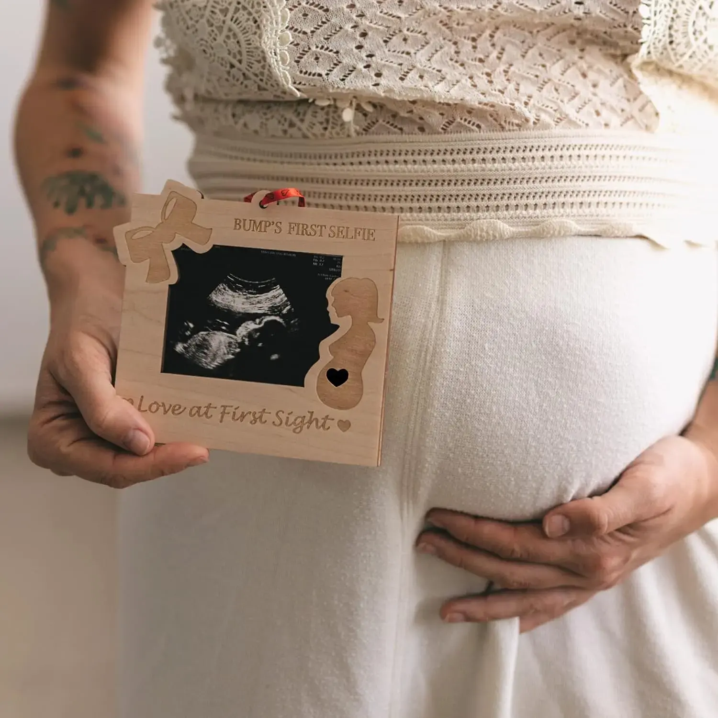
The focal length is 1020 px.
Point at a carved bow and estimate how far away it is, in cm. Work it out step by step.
Pixel: (166, 235)
Edges: (139, 263), (195, 202)
Size in pixels = √((195 - 139)² + (263 - 202)²) = 83 px
Actual size ≈ 4.7 cm
Depth = focal length · actual size / size in pixels = 1020 · 4.7 / 83 = 57.8 cm
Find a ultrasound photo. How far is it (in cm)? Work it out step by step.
Pixel: (248, 313)
Edges: (166, 329), (326, 300)
Size in pixels = √((326 - 166)² + (329 - 300)²) = 163 px
Actual size ≈ 9.1 cm
Depth = focal length · actual size / size in pixels = 1020 · 9.1 / 163 = 56.9 cm
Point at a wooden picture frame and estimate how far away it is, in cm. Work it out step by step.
Pixel: (257, 324)
Edges: (115, 238), (382, 397)
Size in pixels = √((382 - 115)² + (397 - 238)²) = 311 px
Actual size ≈ 17.5 cm
Depth = focal length · actual size / size in pixels = 1020 · 17.5 / 311 = 57.4 cm
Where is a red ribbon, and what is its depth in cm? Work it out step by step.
Pixel: (278, 196)
Edges: (244, 199), (304, 195)
Size in pixels = √((304 - 244)² + (199 - 195)²) = 60 px
Actual size ≈ 3.3 cm
Depth = focal length · actual size / size in pixels = 1020 · 3.3 / 60 = 56.1 cm
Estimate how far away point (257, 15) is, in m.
0.626
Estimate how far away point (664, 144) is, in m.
0.664
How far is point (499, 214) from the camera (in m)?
0.630
